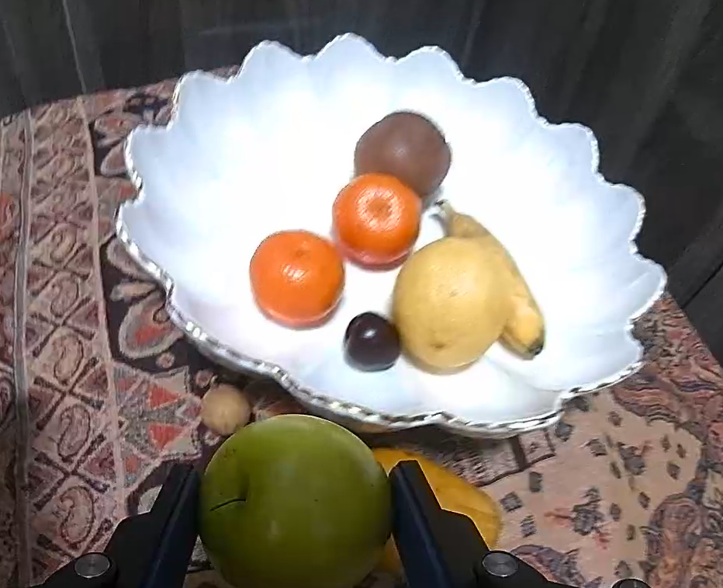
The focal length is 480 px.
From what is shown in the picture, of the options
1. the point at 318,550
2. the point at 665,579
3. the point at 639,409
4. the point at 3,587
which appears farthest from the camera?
the point at 639,409

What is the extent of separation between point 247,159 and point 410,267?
137 millimetres

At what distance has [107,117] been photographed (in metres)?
0.33

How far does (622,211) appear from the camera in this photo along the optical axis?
253mm

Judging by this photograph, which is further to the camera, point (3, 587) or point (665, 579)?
point (665, 579)

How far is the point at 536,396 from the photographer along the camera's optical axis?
189 millimetres

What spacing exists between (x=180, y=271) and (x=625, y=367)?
0.640ft

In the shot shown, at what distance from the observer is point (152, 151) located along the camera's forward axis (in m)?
0.23

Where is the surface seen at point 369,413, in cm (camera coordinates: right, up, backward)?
(0.3, -3.7, -14.6)

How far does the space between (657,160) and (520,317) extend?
23.2 cm

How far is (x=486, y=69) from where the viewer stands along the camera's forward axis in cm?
51.4

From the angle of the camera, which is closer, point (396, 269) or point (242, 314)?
point (242, 314)

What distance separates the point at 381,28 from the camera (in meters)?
0.48

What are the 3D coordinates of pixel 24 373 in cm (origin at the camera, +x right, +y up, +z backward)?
(-17.1, -3.7, -19.9)

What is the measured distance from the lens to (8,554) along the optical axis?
0.472 feet

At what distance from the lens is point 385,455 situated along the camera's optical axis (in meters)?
0.18

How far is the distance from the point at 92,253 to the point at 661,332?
0.36 m

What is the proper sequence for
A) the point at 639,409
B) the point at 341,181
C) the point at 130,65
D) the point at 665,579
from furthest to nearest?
1. the point at 130,65
2. the point at 341,181
3. the point at 639,409
4. the point at 665,579

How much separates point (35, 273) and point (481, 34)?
52.2cm

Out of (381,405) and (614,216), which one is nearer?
(381,405)

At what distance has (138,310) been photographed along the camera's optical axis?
23.3 centimetres

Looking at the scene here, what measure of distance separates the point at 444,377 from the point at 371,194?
99 millimetres

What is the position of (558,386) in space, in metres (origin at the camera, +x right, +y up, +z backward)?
(0.085, -0.037, -0.191)
